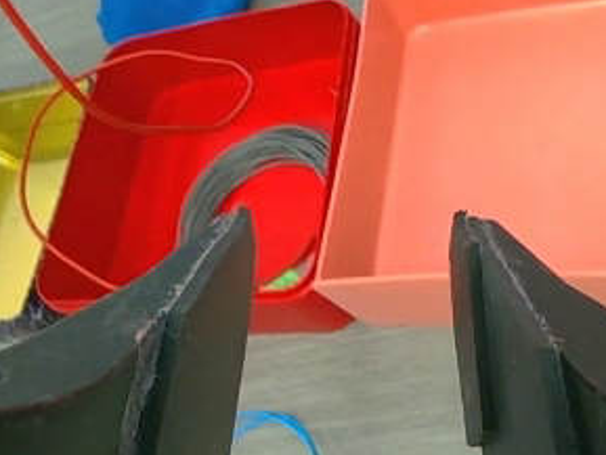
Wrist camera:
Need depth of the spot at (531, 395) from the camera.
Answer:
Roughly 3.5 inches
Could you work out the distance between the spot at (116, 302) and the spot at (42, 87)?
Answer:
Roughly 19.8 inches
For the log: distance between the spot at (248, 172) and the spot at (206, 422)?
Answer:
Roughly 16.1 inches
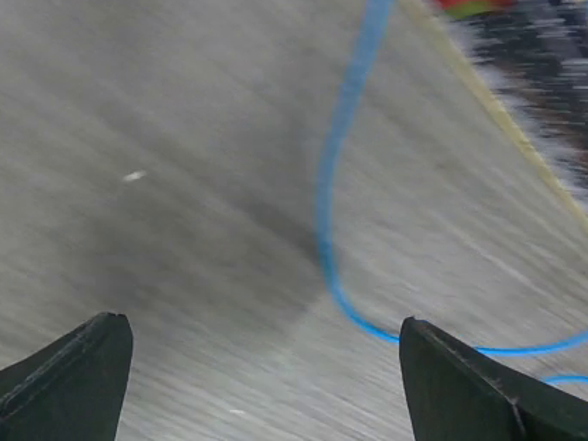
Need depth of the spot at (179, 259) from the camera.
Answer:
Roughly 6.2 inches
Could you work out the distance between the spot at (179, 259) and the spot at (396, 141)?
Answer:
Roughly 3.0 inches
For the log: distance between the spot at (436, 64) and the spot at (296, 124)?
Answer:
Roughly 1.9 inches
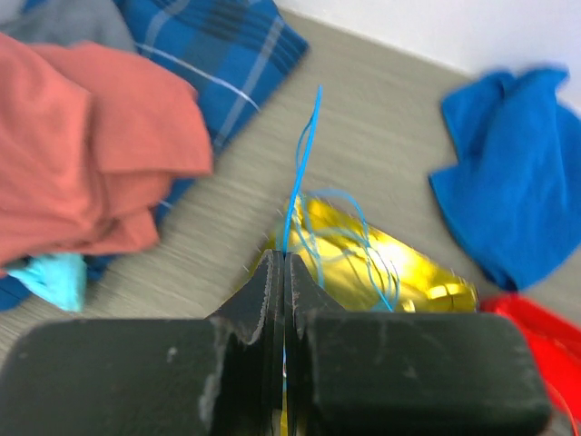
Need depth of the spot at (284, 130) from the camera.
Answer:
Roughly 14.6 inches
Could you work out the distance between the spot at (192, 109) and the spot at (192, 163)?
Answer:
Roughly 1.9 inches
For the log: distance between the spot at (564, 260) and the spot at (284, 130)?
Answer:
Roughly 11.4 inches
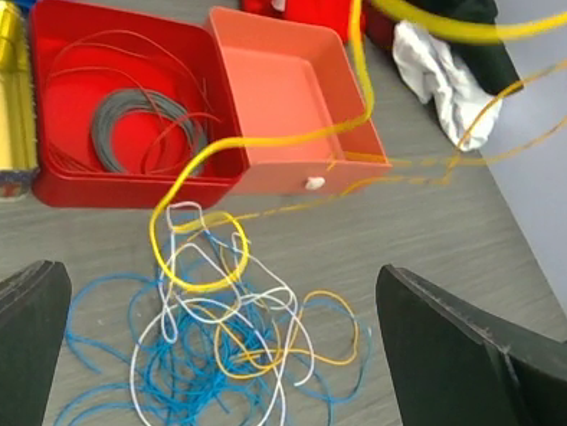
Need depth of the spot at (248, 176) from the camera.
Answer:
Roughly 21.6 inches
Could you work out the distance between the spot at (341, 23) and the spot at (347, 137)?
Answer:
Roughly 7.3 inches
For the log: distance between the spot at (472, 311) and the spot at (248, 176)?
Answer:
Roughly 17.6 inches
